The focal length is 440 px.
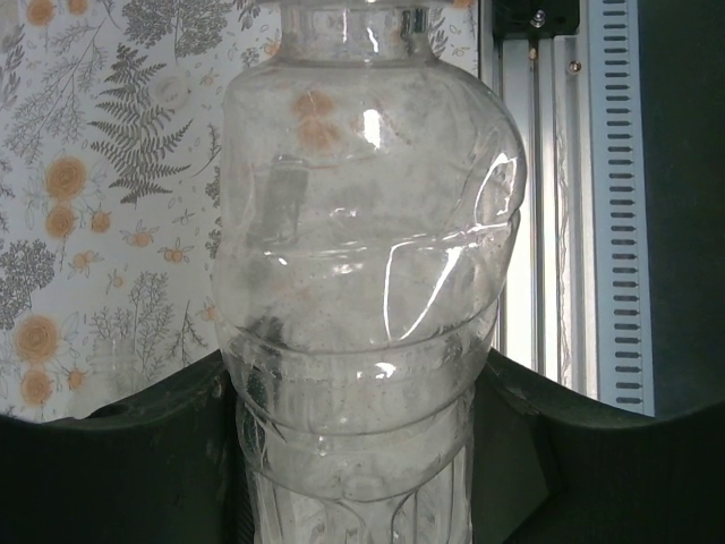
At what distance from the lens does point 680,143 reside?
0.357 metres

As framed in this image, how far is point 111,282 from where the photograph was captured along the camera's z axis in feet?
1.273

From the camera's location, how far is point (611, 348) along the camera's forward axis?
342mm

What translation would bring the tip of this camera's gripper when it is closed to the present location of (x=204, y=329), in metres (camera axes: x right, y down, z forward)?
(-0.131, 0.029, 0.225)

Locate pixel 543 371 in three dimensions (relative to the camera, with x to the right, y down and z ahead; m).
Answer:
(0.144, 0.077, 0.345)

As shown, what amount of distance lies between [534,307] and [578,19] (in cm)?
24.6

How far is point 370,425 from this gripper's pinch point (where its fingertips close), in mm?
78

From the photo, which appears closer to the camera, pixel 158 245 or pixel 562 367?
pixel 562 367

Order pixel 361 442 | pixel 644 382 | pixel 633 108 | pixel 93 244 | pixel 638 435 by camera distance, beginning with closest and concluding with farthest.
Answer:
pixel 638 435 → pixel 361 442 → pixel 644 382 → pixel 633 108 → pixel 93 244

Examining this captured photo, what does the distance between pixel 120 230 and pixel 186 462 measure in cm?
37.6

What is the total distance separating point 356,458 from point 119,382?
14.63 inches

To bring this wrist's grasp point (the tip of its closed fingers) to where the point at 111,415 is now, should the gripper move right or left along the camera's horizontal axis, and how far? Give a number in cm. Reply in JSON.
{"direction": "left", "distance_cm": 4.2}

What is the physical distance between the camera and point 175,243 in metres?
0.387

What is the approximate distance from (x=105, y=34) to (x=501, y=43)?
370mm

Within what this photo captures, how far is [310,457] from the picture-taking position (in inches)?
2.77

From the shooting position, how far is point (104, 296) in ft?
1.269

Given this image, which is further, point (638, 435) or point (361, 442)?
point (361, 442)

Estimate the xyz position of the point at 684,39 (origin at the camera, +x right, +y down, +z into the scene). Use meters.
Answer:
(0.273, -0.195, 0.367)

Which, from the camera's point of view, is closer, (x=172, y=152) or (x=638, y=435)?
(x=638, y=435)

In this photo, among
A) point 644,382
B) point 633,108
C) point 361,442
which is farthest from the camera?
point 633,108

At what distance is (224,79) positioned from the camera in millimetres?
403

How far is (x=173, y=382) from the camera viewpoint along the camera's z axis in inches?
3.65

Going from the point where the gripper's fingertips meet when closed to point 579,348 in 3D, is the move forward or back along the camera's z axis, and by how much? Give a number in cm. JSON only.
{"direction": "forward", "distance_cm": 19.5}

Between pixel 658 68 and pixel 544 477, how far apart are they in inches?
16.85

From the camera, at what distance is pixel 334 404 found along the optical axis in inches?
2.80

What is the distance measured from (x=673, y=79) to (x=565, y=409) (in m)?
0.410

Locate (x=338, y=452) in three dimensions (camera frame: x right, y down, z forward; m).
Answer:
(-0.003, 0.028, 0.070)
